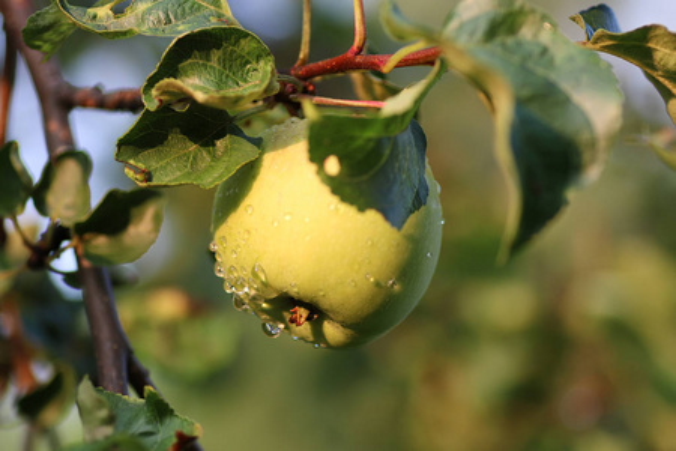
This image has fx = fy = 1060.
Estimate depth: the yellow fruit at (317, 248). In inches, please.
12.7 inches

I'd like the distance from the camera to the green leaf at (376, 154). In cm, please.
28.8 centimeters

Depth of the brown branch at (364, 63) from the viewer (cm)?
31.7 centimeters

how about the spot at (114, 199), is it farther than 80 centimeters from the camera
no

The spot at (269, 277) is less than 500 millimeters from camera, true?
yes

